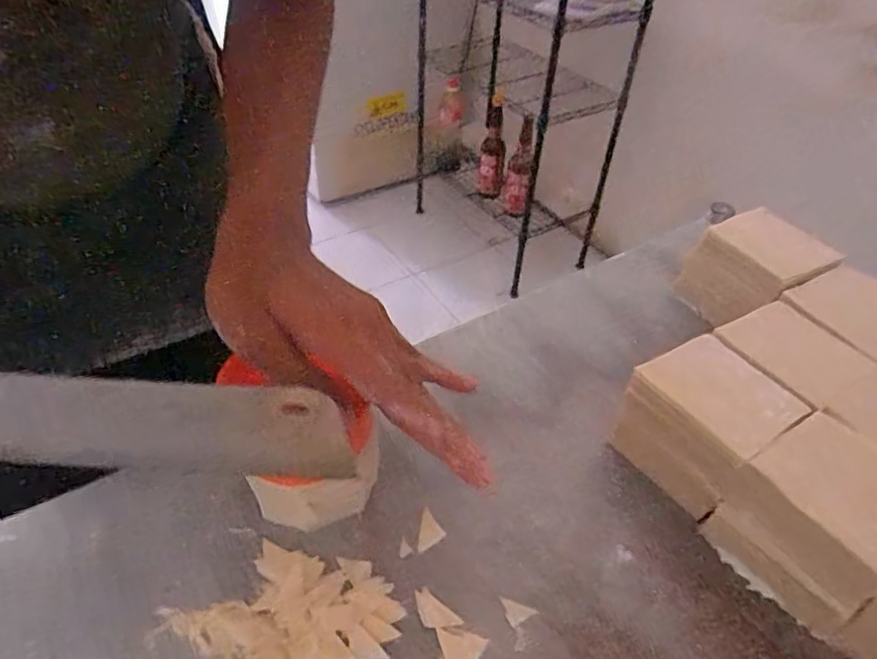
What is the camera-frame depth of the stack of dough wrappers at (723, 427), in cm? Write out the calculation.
Opposite edges: (639, 365), (748, 461)
Real size parallel to the image plane ≈ 9.7 cm
Size in the image = sqrt((748 - 639)^2 + (461 - 365)^2) = 145 px
Focal length ≈ 570 px
Depth = focal length * real size / size in the image = 570 * 9.7 / 145 = 38.1 cm
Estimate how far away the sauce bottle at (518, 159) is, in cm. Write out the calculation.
Opposite edges: (530, 114), (511, 216)
Real size parallel to the image plane ≈ 27.6 cm
Size in the image = sqrt((530 - 511)^2 + (216 - 114)^2) = 104 px
Depth = focal length * real size / size in the image = 570 * 27.6 / 104 = 151.3 cm
